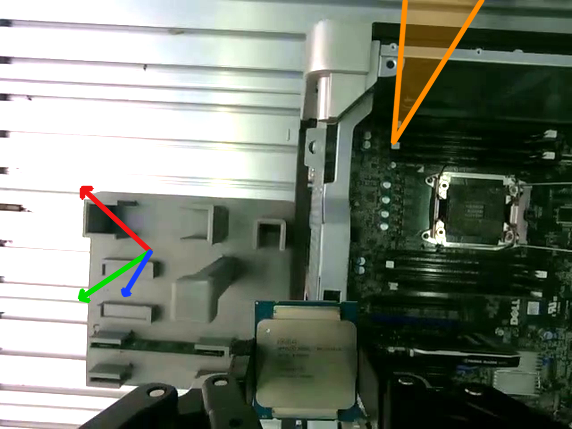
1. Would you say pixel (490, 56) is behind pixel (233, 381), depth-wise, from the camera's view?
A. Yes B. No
A. Yes
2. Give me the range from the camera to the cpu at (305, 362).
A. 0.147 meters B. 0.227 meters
A. 0.147 meters
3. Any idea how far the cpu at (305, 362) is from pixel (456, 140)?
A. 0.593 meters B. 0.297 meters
B. 0.297 meters
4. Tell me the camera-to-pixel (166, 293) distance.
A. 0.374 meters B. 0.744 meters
A. 0.374 meters
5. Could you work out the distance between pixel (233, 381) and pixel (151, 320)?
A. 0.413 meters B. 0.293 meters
B. 0.293 meters
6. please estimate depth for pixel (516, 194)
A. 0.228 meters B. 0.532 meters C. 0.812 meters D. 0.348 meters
D. 0.348 meters
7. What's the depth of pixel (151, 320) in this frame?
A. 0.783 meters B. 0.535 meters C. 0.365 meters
C. 0.365 meters
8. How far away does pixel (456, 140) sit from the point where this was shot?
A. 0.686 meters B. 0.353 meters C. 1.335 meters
B. 0.353 meters
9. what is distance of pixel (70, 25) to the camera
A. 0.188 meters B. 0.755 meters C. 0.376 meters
C. 0.376 meters
